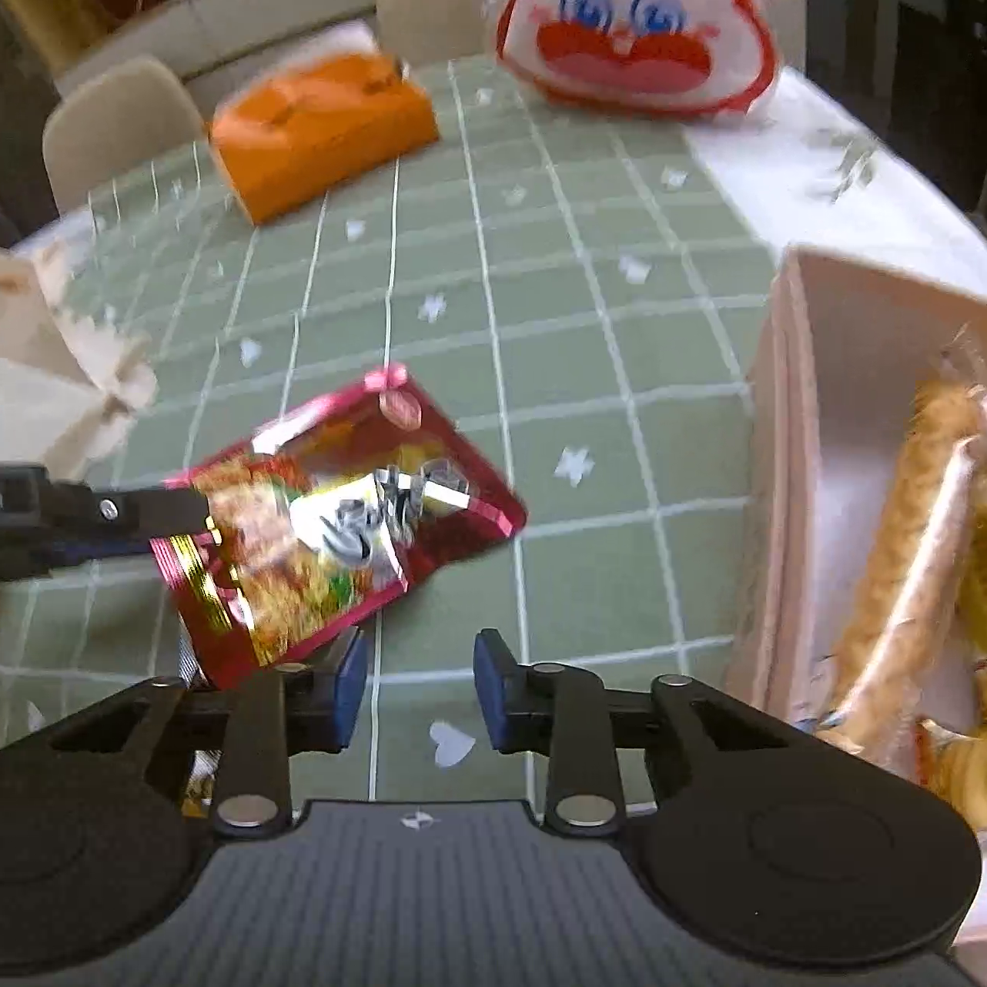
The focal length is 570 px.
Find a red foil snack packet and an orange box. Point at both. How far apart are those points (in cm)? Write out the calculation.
Red foil snack packet: at (361, 491), depth ≈ 20.3 cm
Orange box: at (314, 126), depth ≈ 32.1 cm
Offset in the image plane ≈ 25.5 cm
Depth offset = 32.1 - 20.3 = 11.8 cm
Distance = √(offset in the image plane² + depth offset²) = √(25.5² + 11.8²) = 28.1 cm
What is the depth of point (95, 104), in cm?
85.0
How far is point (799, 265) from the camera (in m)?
0.143
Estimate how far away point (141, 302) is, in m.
0.363
